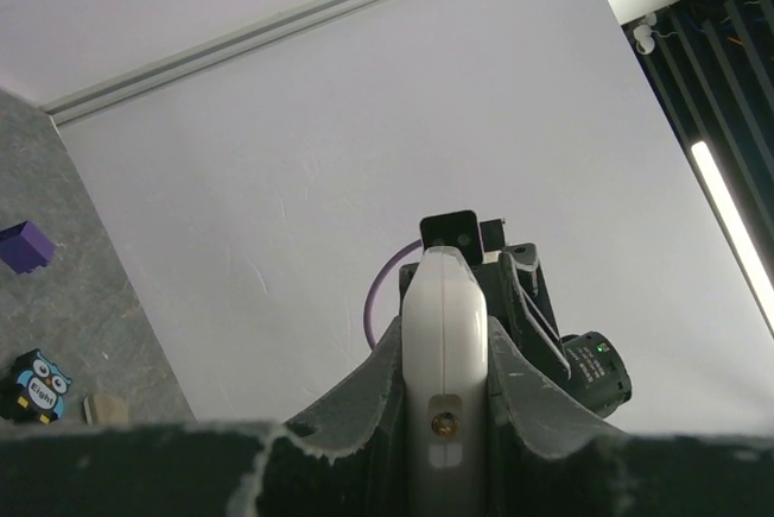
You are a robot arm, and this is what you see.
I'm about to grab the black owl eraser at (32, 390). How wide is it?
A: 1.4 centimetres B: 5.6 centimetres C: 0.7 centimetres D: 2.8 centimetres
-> B: 5.6 centimetres
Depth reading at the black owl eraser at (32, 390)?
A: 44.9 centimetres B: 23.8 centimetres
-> A: 44.9 centimetres
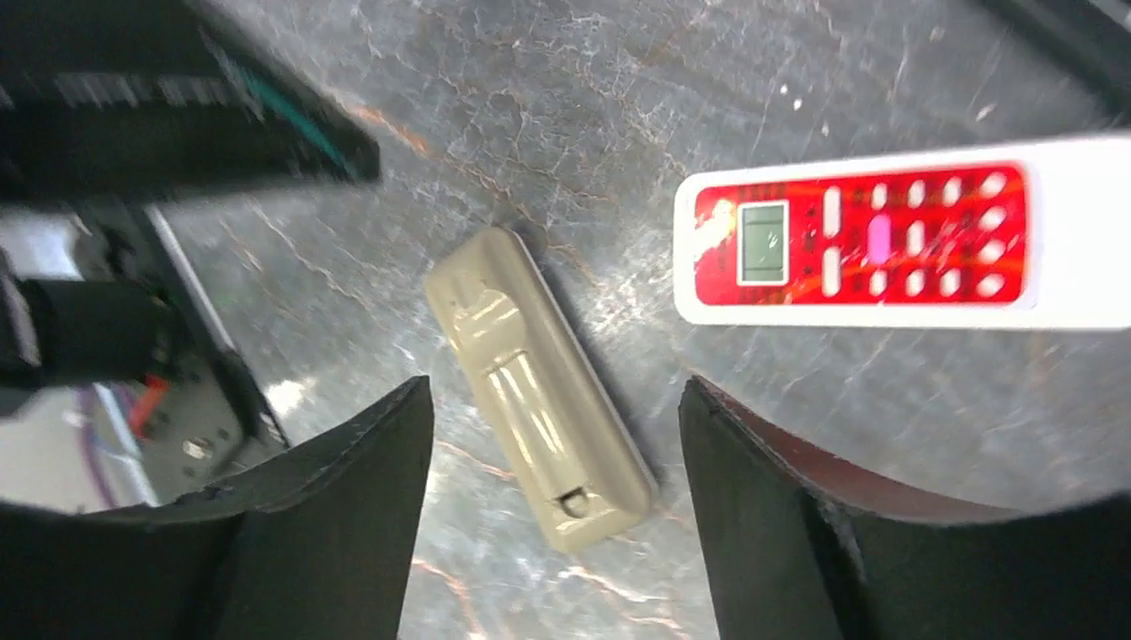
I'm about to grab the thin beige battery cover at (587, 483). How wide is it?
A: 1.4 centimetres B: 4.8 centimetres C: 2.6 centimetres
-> B: 4.8 centimetres
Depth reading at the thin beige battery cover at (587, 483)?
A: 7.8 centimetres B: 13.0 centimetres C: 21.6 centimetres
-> C: 21.6 centimetres
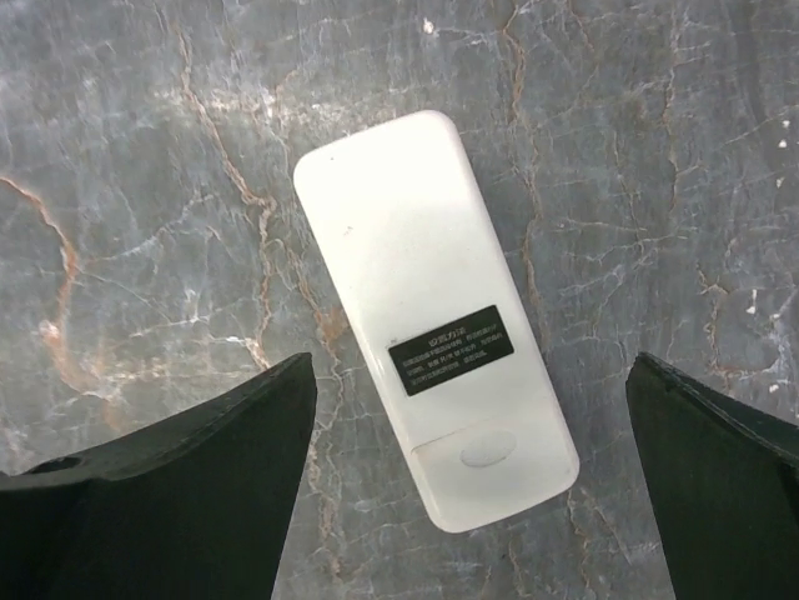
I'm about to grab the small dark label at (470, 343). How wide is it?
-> 1.6 centimetres.
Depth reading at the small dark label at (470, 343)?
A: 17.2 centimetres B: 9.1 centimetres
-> A: 17.2 centimetres
